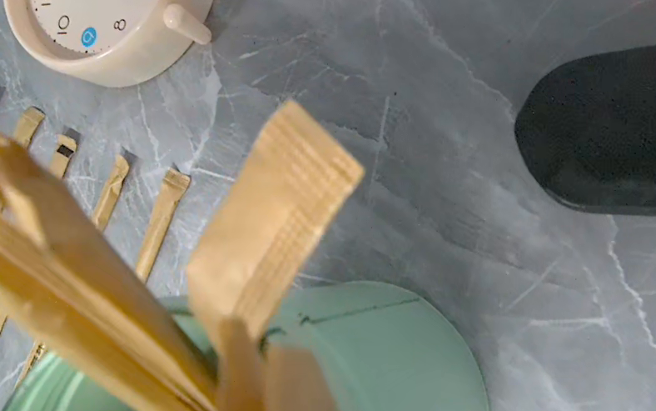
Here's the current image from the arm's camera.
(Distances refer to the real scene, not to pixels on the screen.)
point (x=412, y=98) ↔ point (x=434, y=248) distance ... 2.6 inches.
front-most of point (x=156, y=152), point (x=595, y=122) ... Point (x=595, y=122).
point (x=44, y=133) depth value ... 13.3 inches.
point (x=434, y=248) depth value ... 10.0 inches.
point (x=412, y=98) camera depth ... 10.4 inches.
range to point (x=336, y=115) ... 10.9 inches.
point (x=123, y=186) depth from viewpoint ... 12.4 inches.
